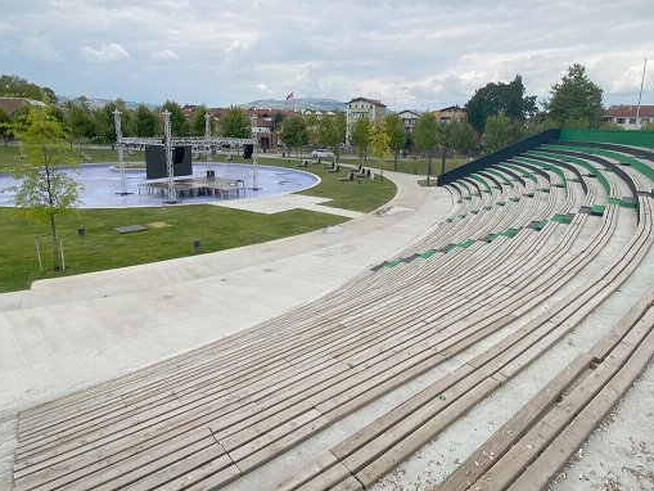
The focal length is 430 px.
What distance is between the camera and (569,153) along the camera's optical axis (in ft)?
98.2

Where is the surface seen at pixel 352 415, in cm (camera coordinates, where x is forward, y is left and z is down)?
(464, -27, 176)

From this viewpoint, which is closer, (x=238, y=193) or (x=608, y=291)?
(x=608, y=291)

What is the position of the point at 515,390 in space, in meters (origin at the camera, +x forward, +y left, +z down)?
(4.71, -2.01, 1.52)

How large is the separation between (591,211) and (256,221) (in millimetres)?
16808

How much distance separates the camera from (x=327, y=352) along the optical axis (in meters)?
6.77

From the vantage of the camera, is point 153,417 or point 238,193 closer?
point 153,417

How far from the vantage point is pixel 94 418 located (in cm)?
607

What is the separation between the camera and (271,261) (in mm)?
17590

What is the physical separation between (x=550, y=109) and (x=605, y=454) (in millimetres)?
63818

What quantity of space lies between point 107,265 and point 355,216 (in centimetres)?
1413

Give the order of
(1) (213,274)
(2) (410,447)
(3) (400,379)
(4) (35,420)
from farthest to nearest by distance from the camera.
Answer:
(1) (213,274) → (4) (35,420) → (3) (400,379) → (2) (410,447)

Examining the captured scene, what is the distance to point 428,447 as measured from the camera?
157 inches

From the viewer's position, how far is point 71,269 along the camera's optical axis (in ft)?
54.7

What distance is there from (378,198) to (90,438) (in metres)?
28.8

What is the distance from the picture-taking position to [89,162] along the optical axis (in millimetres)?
55776

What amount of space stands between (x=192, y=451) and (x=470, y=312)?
483cm

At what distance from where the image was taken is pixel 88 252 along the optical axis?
61.9ft

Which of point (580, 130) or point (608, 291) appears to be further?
point (580, 130)

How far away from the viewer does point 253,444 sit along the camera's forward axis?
4300 millimetres

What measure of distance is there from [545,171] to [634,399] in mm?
24959

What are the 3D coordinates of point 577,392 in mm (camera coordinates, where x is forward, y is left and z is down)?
(4289, -2431, 1415)

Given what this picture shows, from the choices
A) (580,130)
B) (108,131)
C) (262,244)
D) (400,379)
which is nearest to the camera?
(400,379)
